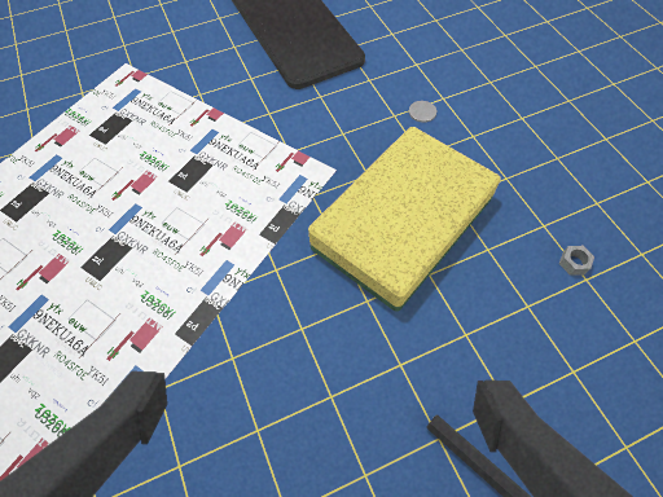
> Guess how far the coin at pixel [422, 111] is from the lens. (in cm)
36.2 cm
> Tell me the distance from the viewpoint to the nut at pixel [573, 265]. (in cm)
28.8 cm
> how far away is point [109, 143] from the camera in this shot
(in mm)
356 mm
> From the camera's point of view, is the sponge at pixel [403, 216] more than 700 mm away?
No
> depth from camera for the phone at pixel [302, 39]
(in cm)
39.6 cm
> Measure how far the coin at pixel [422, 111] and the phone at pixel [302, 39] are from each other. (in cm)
12.2 cm
